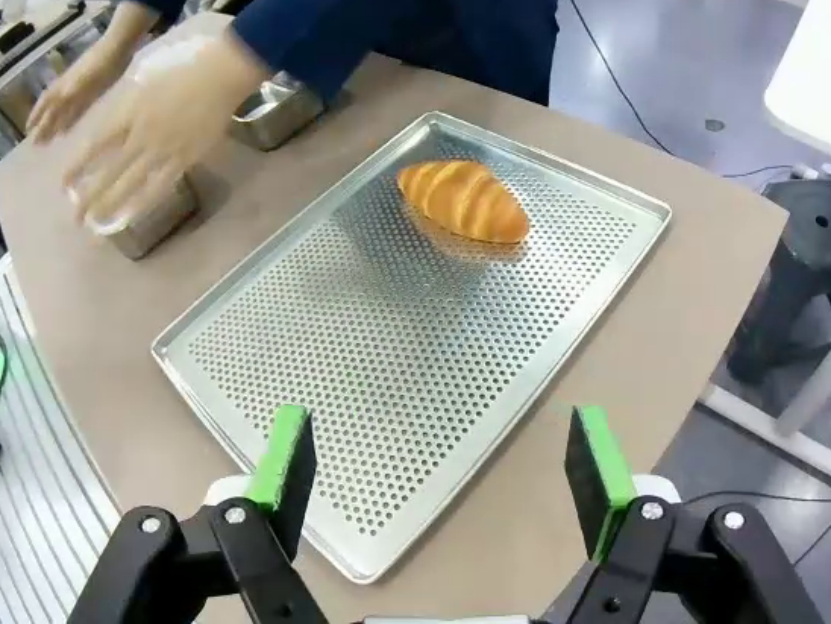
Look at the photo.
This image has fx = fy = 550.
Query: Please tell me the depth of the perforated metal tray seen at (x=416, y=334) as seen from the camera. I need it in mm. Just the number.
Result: 446
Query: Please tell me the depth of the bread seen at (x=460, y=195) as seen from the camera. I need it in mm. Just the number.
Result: 477
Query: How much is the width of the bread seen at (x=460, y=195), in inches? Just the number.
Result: 2.6
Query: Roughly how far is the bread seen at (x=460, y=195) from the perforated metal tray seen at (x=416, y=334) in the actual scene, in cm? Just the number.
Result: 12.8
